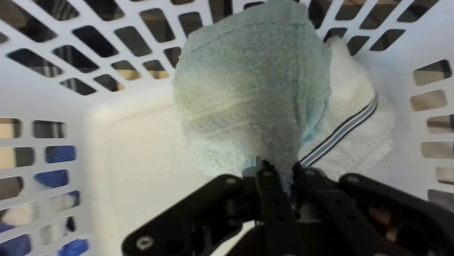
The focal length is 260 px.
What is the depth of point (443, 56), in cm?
29.5
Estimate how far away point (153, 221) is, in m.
0.09
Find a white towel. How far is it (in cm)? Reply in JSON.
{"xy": [352, 143], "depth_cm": 35.7}
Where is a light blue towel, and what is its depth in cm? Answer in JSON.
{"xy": [251, 81], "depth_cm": 14.7}
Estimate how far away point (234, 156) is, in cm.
15.4
